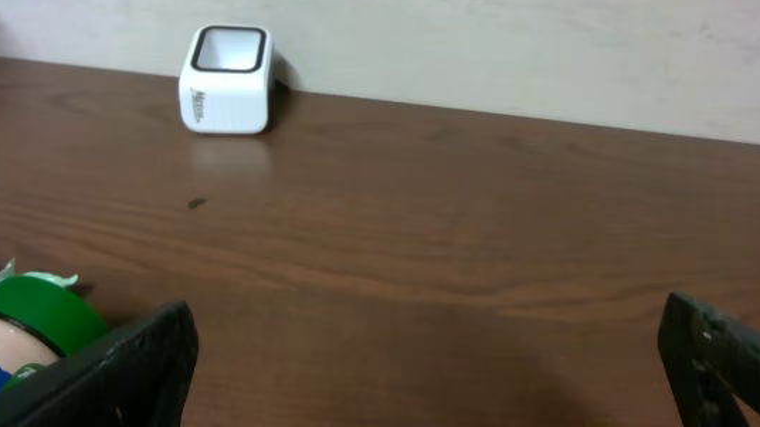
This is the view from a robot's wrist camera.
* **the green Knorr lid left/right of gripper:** Left
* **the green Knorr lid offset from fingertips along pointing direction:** 4 in
